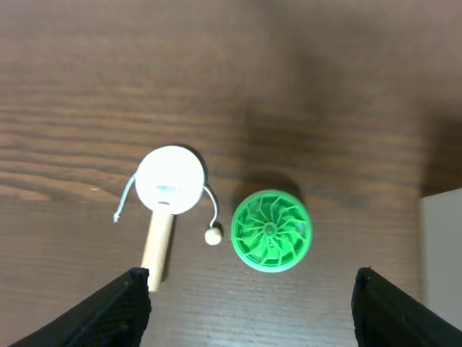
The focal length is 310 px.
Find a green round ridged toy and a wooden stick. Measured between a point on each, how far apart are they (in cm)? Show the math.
Green round ridged toy: at (272, 225), depth ≈ 19.9 cm
Wooden stick: at (159, 235), depth ≈ 21.6 cm
Offset in the image plane ≈ 7.8 cm
Depth offset = 21.6 - 19.9 = 1.7 cm
Total distance = sqrt(offset in the image plane^2 + depth offset^2) = sqrt(7.8^2 + 1.7^2) = 8.0 cm
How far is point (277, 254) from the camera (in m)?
0.198
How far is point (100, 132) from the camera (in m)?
0.252
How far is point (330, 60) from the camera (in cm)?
24.3
